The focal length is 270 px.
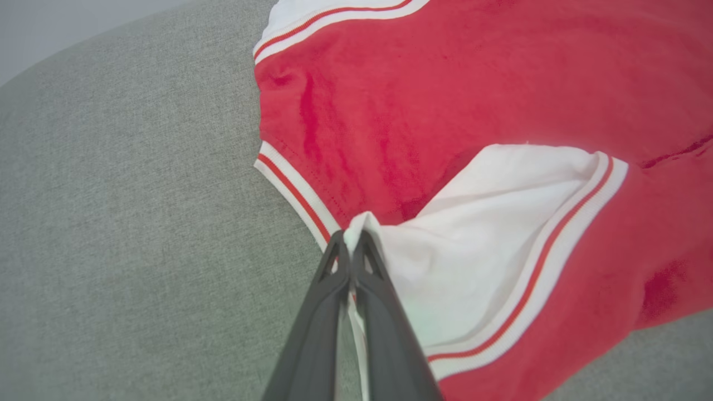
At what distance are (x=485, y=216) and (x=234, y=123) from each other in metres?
0.161

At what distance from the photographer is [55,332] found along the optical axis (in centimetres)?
15.7

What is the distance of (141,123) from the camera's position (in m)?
0.182

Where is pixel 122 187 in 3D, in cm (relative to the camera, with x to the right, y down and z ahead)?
(-15.2, -0.5, 17.4)

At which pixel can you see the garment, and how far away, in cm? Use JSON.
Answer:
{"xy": [423, 94], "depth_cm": 16.7}

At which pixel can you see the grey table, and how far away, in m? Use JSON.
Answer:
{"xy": [122, 212], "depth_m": 0.171}

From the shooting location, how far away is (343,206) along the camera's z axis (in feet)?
0.501

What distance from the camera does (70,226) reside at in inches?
6.73

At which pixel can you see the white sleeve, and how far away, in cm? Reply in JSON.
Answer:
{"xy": [478, 223], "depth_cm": 14.5}

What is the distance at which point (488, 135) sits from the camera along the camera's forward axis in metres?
0.163

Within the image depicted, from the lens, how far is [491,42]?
0.576 feet

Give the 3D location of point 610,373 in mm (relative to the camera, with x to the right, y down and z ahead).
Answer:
(133, 94, 136)

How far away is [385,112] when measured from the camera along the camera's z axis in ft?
0.539

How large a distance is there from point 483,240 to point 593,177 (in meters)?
0.072

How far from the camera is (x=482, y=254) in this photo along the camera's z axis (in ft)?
0.469

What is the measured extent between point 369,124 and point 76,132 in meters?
0.204

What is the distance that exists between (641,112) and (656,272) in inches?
3.78
